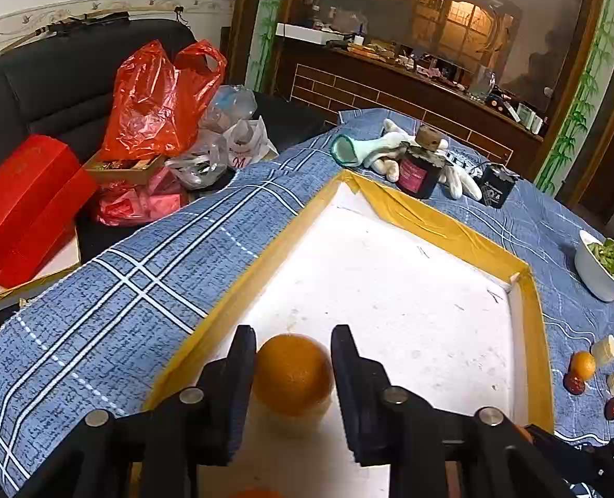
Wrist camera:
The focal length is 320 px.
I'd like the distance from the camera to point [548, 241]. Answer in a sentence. Measured from the camera, point [548, 241] is 43.3 cm away.
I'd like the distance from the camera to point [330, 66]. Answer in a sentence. Measured from the camera, point [330, 66] is 115.0 cm away.
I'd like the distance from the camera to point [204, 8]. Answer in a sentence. Measured from the camera, point [204, 8] is 121.0 cm away.
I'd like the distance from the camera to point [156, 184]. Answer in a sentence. Measured from the camera, point [156, 184] is 66.8 cm away.
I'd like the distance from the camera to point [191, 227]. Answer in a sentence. Measured from the camera, point [191, 227] is 23.1 cm away.
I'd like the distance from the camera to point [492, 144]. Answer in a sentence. Measured from the camera, point [492, 144] is 106.3 cm away.
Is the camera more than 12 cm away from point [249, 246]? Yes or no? Yes
